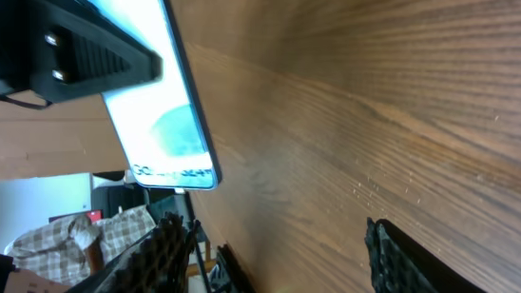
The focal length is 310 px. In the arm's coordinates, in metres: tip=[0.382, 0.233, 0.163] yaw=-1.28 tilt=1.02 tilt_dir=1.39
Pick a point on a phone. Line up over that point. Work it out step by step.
Phone: pixel (156, 112)
Going straight down, the gripper lands at: (512, 171)
Offset right in the image ≈ -0.123 m
Offset up in the image ≈ 0.036 m
Image right, in the arm's axes = (cos(yaw), sin(yaw)) = (cos(-1.28), sin(-1.28)) = (0.287, -0.958)
Image up, in the arm's axes = (-sin(yaw), cos(yaw)) = (0.958, 0.287)
Move = offset right * image right + offset up * image up = -0.123 * (0.287, -0.958) + 0.036 * (0.958, 0.287) = (-0.001, 0.128) m
New position = tip + move = (0.382, 0.233) + (-0.001, 0.128) = (0.381, 0.361) m
Length of the move = sqrt((-0.001)^2 + 0.128^2) = 0.128 m
Lined up before moving (within 0.02 m)? 0.128 >= 0.02, so no
